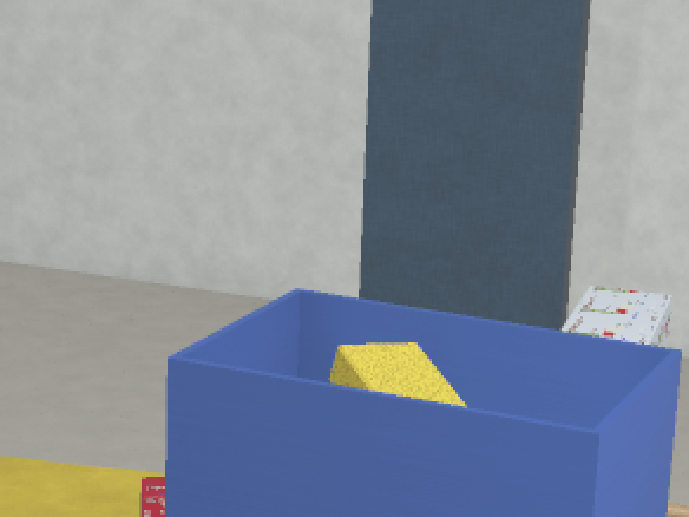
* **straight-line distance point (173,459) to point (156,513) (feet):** 0.8
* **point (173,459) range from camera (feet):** 4.5
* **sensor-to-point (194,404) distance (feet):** 4.4
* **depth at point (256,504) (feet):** 4.4
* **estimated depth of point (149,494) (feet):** 5.3
